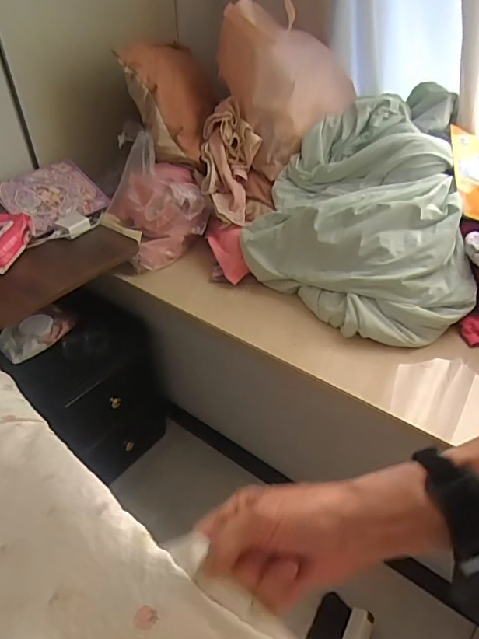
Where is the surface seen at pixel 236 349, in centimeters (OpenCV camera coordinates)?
(-0.7, 5.9, 94.3)

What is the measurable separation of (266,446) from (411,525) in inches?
31.42

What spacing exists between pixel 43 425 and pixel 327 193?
72.8 cm

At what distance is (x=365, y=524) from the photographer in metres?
0.331

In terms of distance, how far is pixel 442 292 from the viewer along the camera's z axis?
2.893ft

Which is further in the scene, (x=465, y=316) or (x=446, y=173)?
(x=446, y=173)

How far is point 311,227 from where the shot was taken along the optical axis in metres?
0.951

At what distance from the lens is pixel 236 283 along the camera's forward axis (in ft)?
3.418

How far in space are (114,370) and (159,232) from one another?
0.327 metres

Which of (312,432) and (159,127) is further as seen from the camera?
(159,127)

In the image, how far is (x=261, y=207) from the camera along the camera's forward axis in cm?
109.0

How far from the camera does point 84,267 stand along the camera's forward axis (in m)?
0.911

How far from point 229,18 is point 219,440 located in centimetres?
96.0

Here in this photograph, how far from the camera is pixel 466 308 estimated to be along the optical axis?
89.1 centimetres

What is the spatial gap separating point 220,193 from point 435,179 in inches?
17.94

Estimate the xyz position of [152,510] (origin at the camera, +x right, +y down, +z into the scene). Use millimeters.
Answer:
(-214, 471, 1176)

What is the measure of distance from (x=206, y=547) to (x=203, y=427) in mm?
958

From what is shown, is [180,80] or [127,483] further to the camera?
[127,483]

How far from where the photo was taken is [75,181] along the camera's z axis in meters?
1.103

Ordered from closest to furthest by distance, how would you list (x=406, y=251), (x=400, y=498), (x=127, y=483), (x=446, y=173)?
(x=400, y=498) → (x=406, y=251) → (x=446, y=173) → (x=127, y=483)

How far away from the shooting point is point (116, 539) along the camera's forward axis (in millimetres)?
393

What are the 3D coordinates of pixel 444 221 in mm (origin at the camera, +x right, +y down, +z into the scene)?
(388, -186, 925)

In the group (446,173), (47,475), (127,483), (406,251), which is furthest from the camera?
(127,483)
